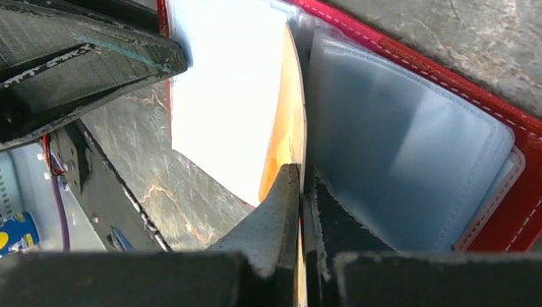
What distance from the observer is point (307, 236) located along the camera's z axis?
0.296 feet

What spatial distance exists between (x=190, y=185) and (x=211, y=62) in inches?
3.84

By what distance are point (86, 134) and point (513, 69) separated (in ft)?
1.164

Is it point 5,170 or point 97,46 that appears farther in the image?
point 5,170

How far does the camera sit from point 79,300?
0.034 meters

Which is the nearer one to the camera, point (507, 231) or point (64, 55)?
point (507, 231)

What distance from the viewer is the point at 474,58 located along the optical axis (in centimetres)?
10.1

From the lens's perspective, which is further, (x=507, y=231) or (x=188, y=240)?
(x=188, y=240)

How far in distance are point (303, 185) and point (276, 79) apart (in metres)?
0.045

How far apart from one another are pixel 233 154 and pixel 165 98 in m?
0.074

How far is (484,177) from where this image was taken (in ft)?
0.326

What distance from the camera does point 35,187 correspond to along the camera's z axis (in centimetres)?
67.9

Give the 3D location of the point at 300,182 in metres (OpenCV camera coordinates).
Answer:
(0.009, 0.008, 0.125)

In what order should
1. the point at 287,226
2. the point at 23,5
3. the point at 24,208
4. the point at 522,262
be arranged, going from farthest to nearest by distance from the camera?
the point at 24,208, the point at 23,5, the point at 287,226, the point at 522,262

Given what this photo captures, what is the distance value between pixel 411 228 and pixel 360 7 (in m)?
0.064

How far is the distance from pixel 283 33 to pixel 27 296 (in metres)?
0.117

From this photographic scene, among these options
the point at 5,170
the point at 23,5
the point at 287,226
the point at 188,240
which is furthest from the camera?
the point at 5,170

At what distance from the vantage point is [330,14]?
0.127 m

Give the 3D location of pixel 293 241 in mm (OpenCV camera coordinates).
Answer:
(5, 17, 86)

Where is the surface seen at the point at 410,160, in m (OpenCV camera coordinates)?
(0.037, 0.002, 0.114)

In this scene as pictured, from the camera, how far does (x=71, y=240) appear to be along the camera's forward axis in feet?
1.811

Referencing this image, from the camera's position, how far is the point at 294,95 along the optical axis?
0.446 feet

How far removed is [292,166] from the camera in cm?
13.9
